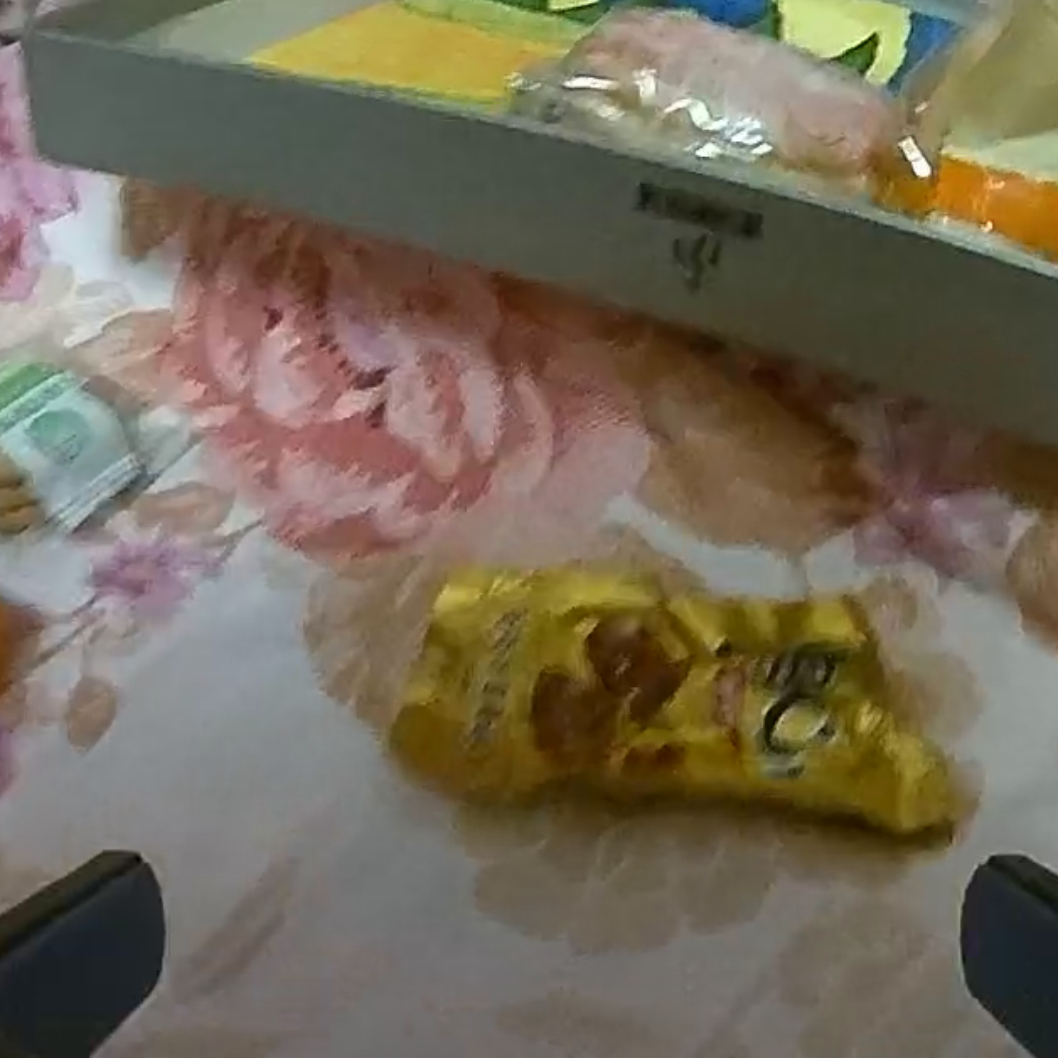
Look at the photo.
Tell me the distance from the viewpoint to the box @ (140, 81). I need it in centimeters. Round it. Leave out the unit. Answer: 26
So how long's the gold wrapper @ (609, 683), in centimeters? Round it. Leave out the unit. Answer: 9
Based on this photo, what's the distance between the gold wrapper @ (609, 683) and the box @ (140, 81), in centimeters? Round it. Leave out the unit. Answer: 17
